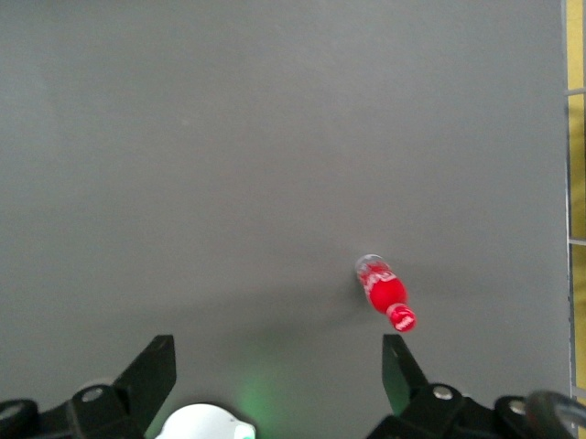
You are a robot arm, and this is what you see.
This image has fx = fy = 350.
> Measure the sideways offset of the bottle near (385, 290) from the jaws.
right: 123 millimetres
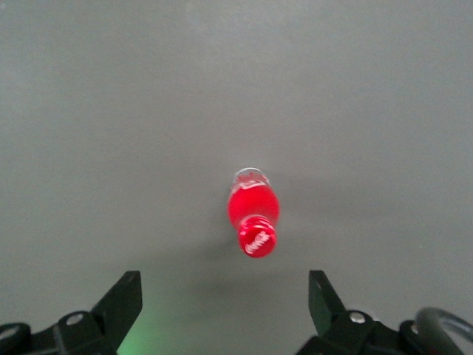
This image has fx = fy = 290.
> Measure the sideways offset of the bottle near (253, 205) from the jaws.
right: 21 millimetres
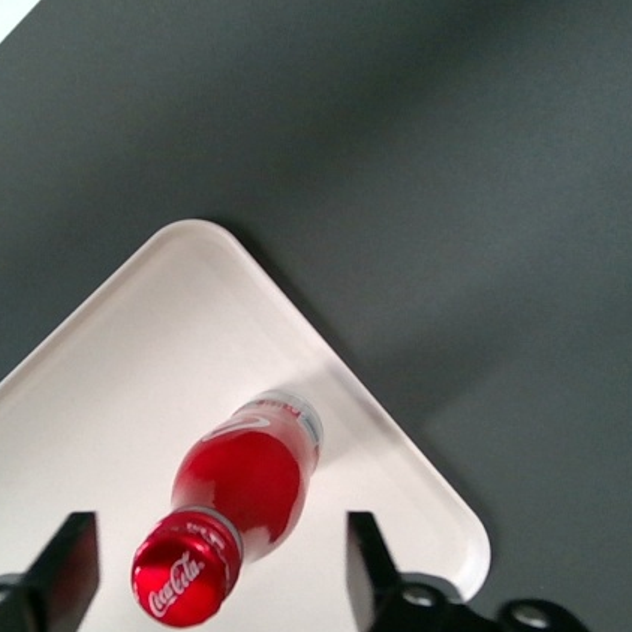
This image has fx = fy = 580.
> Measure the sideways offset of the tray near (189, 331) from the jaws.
left: 27 millimetres
